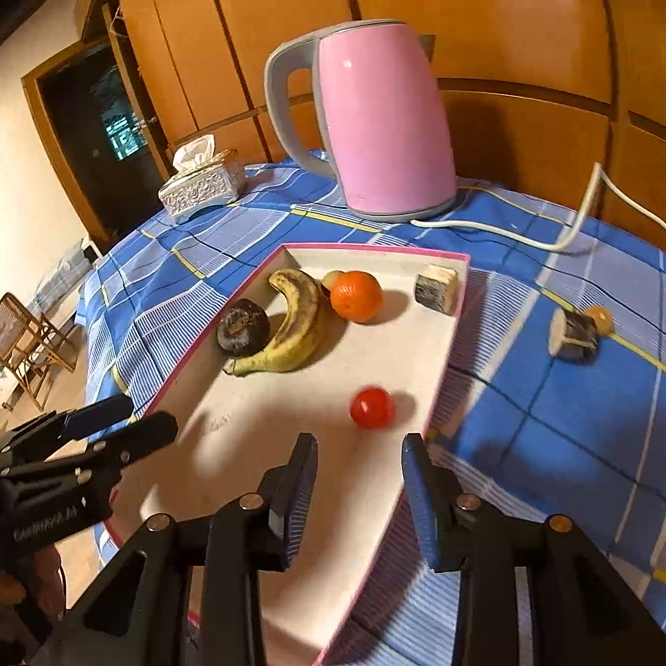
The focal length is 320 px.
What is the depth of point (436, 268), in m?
0.23
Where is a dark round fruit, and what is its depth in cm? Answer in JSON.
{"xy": [244, 322], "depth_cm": 23.3}
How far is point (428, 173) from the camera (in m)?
0.29
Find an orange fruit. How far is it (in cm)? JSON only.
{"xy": [355, 294], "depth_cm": 22.0}
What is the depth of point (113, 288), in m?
0.45
